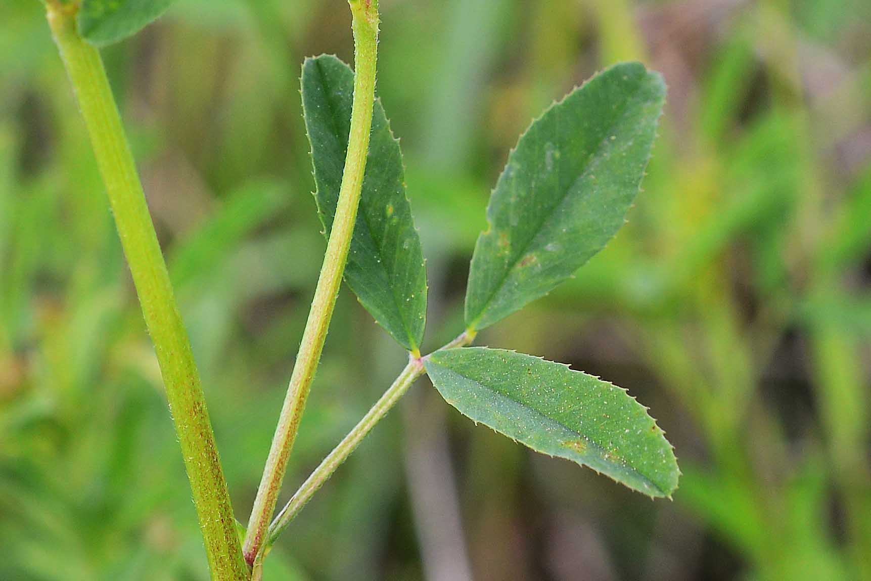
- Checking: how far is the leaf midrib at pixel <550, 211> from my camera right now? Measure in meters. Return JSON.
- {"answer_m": 0.108}
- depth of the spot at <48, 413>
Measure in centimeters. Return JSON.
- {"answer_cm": 16.0}
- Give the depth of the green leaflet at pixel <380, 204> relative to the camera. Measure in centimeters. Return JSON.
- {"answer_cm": 10.2}
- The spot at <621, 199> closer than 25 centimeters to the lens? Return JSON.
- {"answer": true}
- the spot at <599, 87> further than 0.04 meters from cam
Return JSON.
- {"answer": true}
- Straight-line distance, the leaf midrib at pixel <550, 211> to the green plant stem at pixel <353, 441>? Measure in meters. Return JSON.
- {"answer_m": 0.026}
